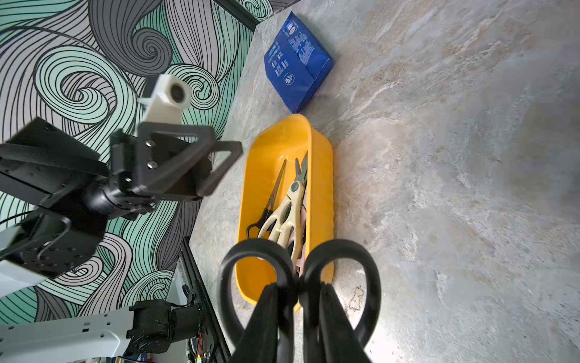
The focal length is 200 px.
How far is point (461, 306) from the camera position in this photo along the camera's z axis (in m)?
0.174

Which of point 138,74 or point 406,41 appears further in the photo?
point 138,74

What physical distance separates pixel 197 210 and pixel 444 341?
72.5 centimetres

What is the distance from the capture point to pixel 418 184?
21.4cm

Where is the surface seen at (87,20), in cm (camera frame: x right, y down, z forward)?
(-49.2, -34.9, 48.2)

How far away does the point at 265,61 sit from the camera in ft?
1.462

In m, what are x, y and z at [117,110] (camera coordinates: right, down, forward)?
(-0.489, -0.175, 0.562)

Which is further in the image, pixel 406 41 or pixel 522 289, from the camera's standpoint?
pixel 406 41

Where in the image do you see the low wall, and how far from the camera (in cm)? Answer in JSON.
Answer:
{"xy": [325, 195], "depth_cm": 27.1}

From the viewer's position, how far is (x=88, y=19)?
482 millimetres

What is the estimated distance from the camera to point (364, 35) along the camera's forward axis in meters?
0.297

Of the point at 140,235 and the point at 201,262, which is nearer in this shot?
the point at 201,262

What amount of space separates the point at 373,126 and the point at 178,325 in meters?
0.551

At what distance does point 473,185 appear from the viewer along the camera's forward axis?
0.598 feet

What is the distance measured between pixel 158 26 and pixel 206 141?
1.908ft

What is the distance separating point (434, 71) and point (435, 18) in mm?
61

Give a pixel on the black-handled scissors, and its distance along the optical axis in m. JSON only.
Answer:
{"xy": [286, 271], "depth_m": 0.087}

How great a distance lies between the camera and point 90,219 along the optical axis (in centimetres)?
24.4

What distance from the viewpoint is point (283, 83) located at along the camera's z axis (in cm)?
38.5
